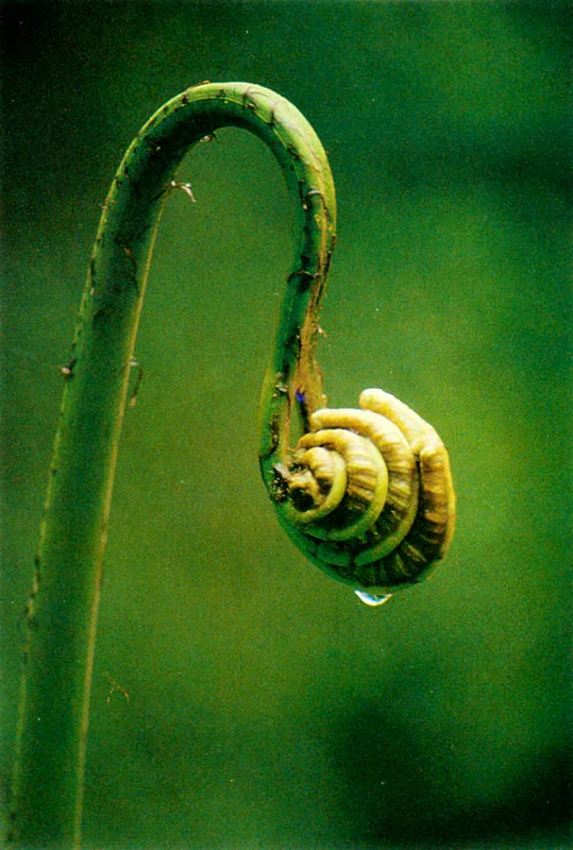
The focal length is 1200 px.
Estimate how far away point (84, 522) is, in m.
0.16
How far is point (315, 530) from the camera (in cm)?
14.3
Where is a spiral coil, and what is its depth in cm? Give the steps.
Pixel: (368, 493)
Endpoints: (349, 408), (389, 591)
Span in pixels = sqrt((389 - 349)^2 + (591 - 408)^2) = 187 px
Real span ≈ 2.2 cm
Distance from the camera = focal length * real span / span in pixels = 1200 * 2.2 / 187 = 14.1 cm
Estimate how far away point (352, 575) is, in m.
0.15
